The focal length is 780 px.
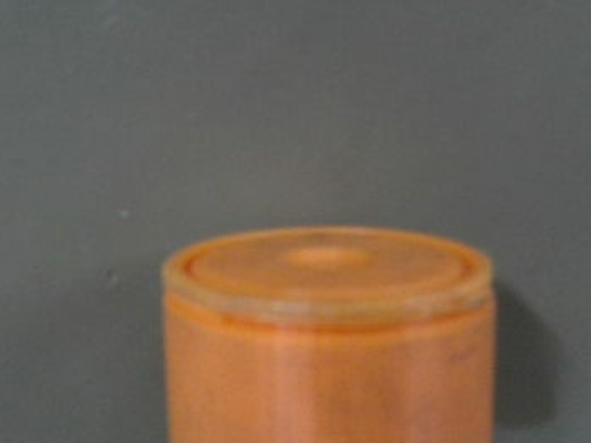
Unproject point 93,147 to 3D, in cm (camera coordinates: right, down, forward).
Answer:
(-3.3, -1.2, 12.5)

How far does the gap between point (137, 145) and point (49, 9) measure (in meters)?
0.025

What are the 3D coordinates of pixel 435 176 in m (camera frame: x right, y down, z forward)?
(0.024, -0.008, 0.136)

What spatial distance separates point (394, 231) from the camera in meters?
0.137

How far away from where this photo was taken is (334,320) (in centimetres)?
10.2

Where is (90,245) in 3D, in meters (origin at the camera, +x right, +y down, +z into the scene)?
(-0.034, 0.004, 0.129)

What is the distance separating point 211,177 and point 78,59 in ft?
0.093

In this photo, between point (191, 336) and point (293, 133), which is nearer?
point (191, 336)

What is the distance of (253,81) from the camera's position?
12.7 centimetres

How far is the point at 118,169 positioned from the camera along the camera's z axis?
0.127 metres

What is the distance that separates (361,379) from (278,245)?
0.032 metres

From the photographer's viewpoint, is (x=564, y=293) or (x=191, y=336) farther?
(x=564, y=293)

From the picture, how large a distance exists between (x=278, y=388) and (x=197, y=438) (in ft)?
0.053

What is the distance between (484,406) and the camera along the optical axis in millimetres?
120

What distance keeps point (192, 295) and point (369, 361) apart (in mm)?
26

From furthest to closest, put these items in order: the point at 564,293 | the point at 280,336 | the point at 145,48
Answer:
the point at 564,293 > the point at 145,48 > the point at 280,336

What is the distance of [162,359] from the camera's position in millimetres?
137

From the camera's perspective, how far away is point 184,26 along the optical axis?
12.3cm

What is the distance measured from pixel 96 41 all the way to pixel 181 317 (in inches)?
1.80

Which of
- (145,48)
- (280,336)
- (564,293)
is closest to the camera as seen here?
(280,336)

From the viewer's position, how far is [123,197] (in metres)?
0.128

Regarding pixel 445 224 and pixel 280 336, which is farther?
pixel 445 224

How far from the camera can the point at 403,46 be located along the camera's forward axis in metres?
0.129
